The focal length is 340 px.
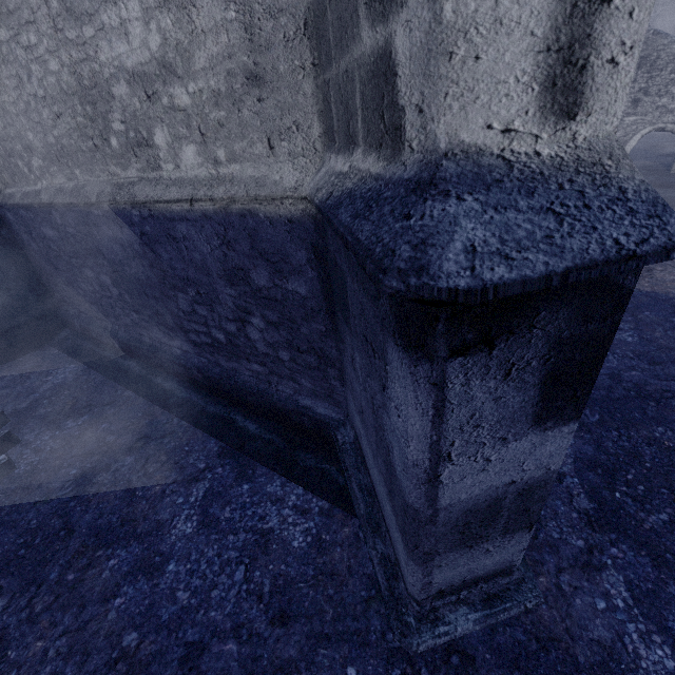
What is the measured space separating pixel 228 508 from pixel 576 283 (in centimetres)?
317

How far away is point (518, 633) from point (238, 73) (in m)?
3.84

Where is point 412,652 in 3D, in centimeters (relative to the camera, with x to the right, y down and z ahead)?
(39, 165, 177)

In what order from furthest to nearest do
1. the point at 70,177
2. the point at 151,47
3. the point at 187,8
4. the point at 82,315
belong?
the point at 82,315 → the point at 70,177 → the point at 151,47 → the point at 187,8

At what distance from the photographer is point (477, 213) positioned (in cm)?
76

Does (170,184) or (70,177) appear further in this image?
(70,177)

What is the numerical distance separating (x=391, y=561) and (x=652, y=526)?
2.07 m

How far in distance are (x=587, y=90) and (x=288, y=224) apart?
5.47 ft

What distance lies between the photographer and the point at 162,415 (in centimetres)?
419

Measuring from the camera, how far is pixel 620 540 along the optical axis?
2.47 meters

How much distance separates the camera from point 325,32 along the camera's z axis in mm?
1498

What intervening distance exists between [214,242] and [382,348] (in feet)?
6.63

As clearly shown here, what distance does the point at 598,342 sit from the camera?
3.45ft

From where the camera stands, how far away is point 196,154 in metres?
2.55

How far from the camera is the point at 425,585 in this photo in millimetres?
1683

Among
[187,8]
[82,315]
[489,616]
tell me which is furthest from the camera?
[82,315]

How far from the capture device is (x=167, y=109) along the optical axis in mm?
2484

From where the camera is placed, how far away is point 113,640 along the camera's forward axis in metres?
2.32

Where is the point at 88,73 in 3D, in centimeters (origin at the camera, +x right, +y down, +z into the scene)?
(-204, -216, 276)

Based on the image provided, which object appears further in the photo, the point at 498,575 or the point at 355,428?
the point at 355,428

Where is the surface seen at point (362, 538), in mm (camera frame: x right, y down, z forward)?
(198, 1603, 2693)

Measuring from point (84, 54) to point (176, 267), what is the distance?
1.73m

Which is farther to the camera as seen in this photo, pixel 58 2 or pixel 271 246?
pixel 58 2
